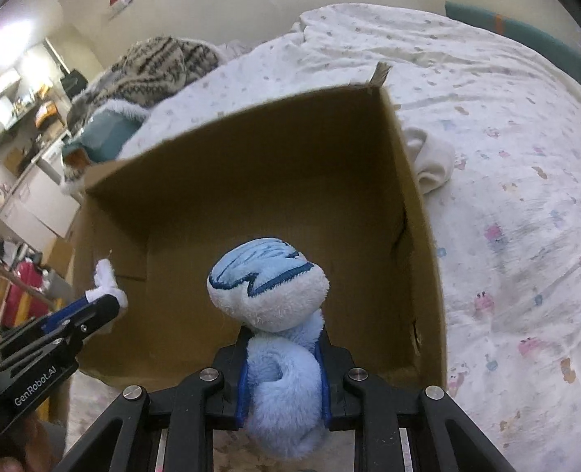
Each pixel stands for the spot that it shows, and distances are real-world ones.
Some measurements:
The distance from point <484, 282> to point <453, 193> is 102 mm.
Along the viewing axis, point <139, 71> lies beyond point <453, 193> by 352 mm.
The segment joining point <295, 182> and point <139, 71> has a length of 775 mm.
